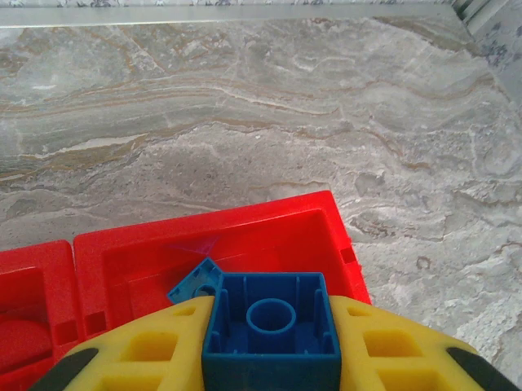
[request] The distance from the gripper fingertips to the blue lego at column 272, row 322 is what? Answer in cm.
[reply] ~0.4 cm
